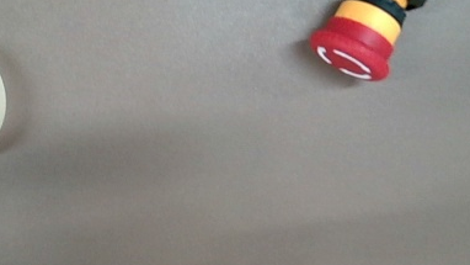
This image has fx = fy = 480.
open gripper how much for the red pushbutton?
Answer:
A grasp on the red pushbutton requires a jaw opening of about 1.3 inches.
